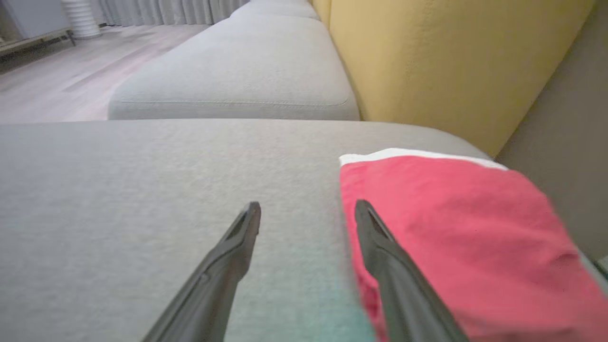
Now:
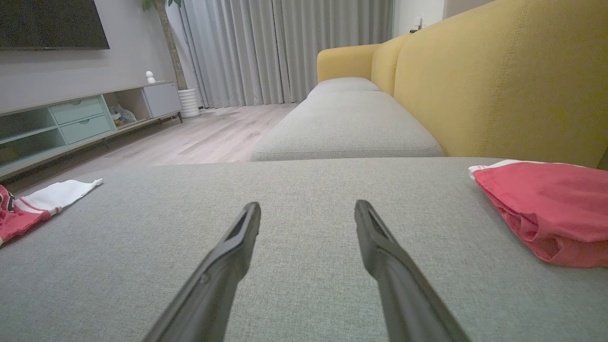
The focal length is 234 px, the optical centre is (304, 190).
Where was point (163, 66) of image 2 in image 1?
out of view
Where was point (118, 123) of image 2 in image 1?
out of view
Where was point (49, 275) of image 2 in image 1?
out of view
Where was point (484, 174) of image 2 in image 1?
[353, 172]
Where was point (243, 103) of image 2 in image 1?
[160, 21]
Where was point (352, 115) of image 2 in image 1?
[260, 49]
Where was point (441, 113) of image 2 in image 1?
[363, 55]
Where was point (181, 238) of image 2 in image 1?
out of view
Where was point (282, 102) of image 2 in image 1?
[210, 24]
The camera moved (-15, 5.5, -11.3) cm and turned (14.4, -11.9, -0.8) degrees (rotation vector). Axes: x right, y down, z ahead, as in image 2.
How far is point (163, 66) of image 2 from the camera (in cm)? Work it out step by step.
Same point in image 1: out of view, so can't triangulate
Depth ≈ 303.7 cm
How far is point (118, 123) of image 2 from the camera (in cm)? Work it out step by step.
Same point in image 1: out of view, so can't triangulate
Depth ≈ 222.2 cm
